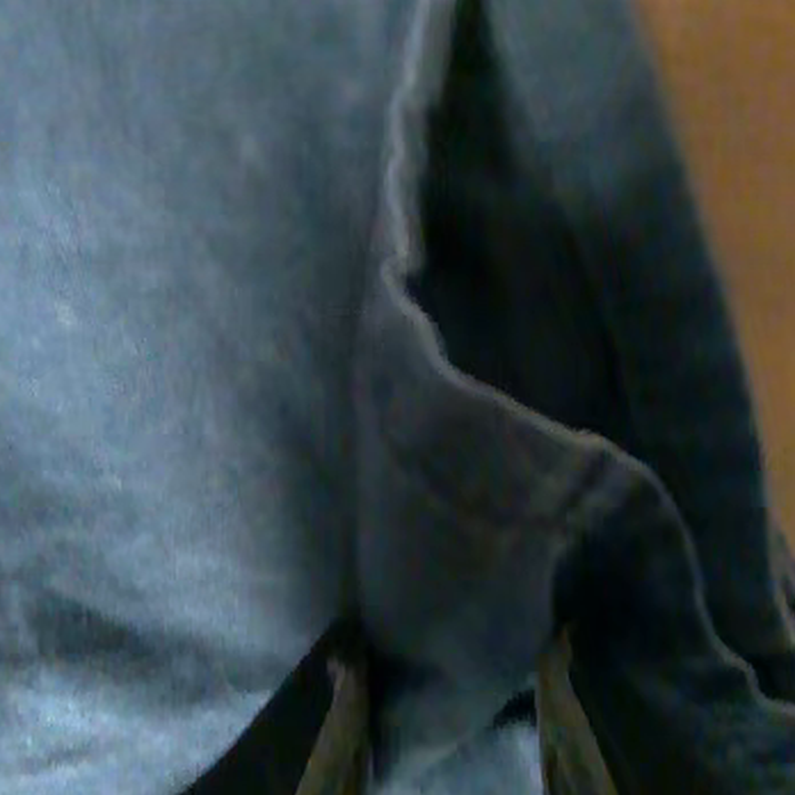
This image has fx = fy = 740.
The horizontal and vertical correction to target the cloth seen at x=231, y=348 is 2.7 cm to the left and 3.9 cm up.
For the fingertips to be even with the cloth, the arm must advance 1.6 cm.
